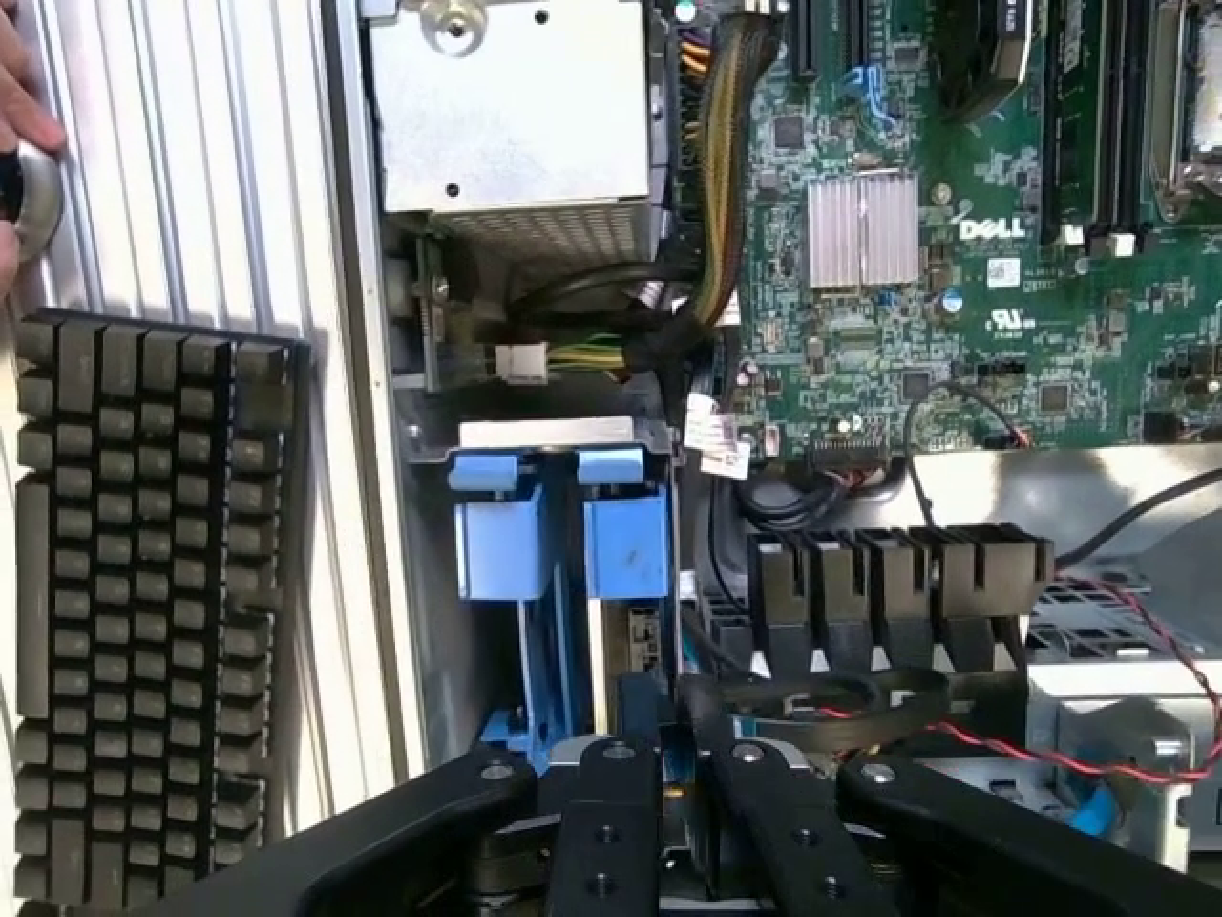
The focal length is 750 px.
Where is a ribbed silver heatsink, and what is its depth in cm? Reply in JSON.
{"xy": [860, 232], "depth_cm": 30.5}
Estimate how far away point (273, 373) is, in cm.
32.6
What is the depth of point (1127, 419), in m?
0.319
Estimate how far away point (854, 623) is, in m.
0.260
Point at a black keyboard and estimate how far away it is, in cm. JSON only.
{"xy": [151, 614], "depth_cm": 34.1}
